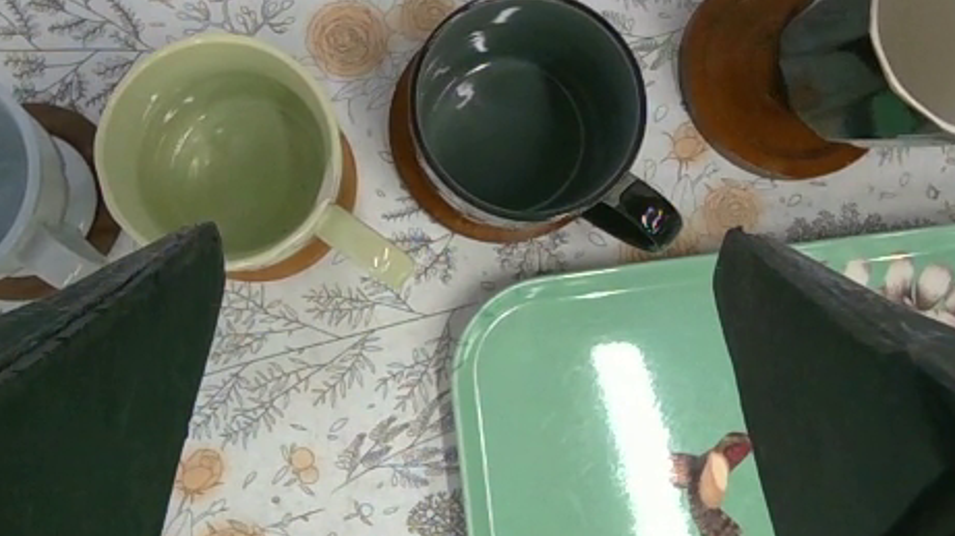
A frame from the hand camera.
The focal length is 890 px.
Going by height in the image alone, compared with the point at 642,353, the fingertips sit higher.
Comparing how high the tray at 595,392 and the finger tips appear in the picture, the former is lower.
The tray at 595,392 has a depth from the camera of 41.2 centimeters.
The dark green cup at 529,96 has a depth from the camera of 42.3 centimeters.
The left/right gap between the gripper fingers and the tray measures 5.5 centimeters right.
